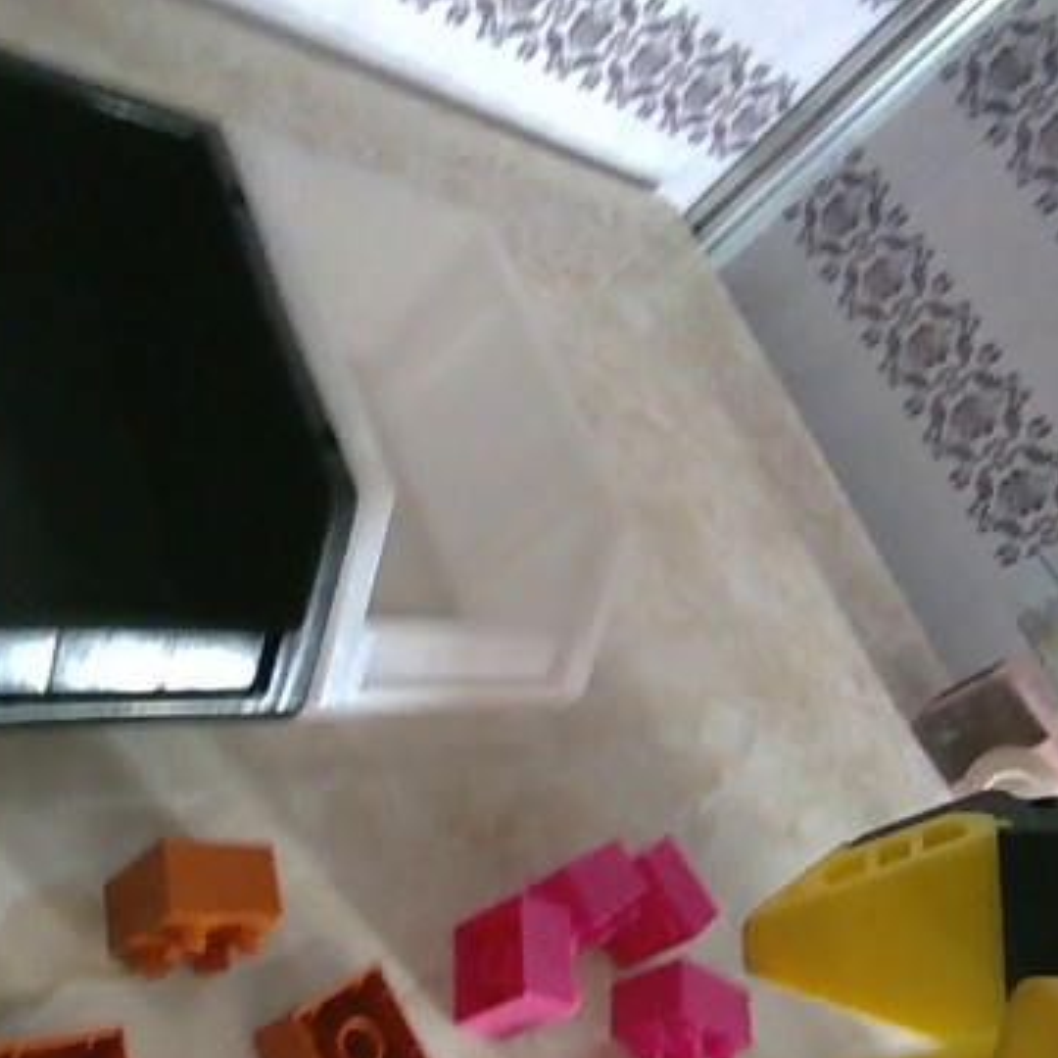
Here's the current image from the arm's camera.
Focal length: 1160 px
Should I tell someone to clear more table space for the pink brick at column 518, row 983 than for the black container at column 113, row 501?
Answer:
no
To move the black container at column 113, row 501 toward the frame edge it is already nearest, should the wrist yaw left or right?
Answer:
right
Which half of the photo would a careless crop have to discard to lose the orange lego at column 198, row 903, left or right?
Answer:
left
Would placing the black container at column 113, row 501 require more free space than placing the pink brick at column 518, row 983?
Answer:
yes
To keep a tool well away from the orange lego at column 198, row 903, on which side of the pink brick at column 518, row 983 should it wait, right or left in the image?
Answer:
right
